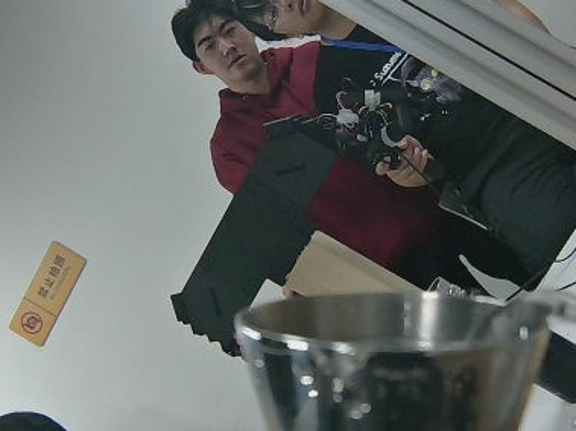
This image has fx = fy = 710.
The distance from the camera to the point at x=55, y=167 is 263 centimeters.
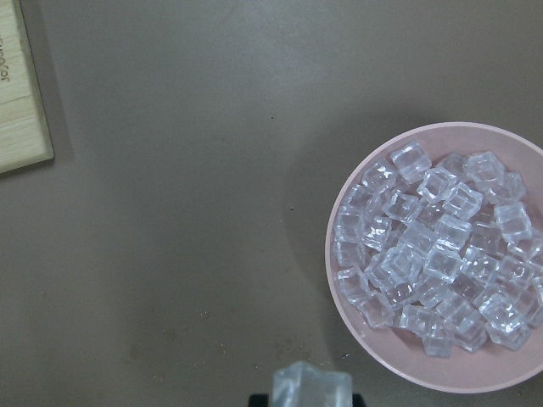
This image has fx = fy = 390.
The distance from the camera to the point at x=302, y=250 is 39 centimeters.
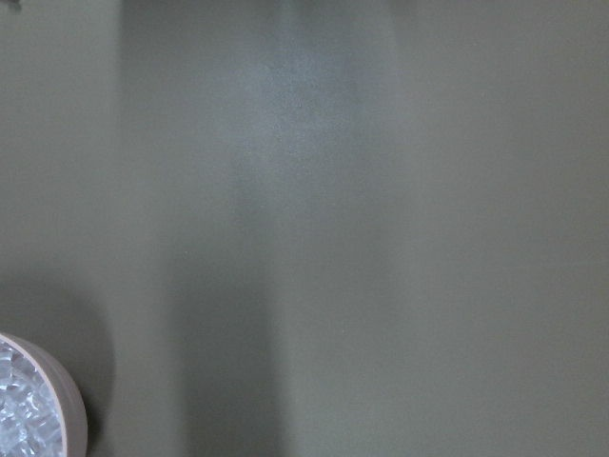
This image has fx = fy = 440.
The distance from the camera to the point at x=405, y=433 is 40 centimeters.
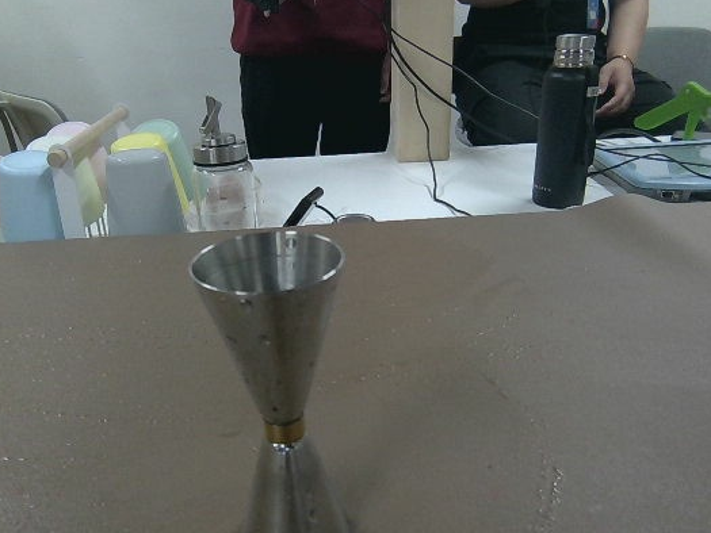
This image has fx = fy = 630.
The distance from the camera to the point at x=172, y=286 is 45 centimeters.
